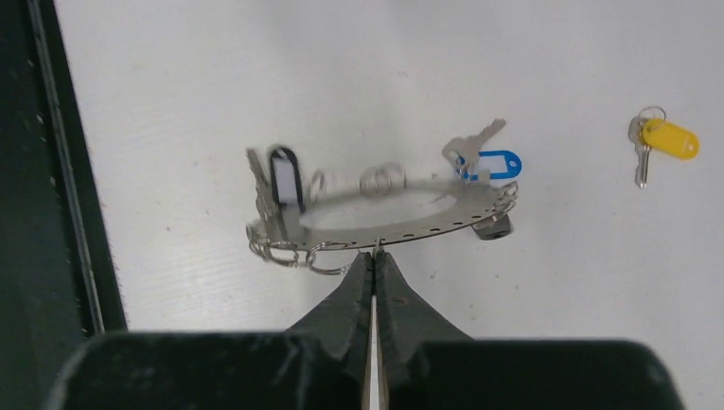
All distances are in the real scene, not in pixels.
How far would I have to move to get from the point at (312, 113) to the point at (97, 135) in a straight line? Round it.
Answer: 0.15 meters.
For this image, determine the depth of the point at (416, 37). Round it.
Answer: 0.30 meters.
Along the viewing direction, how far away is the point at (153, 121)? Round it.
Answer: 0.29 meters.
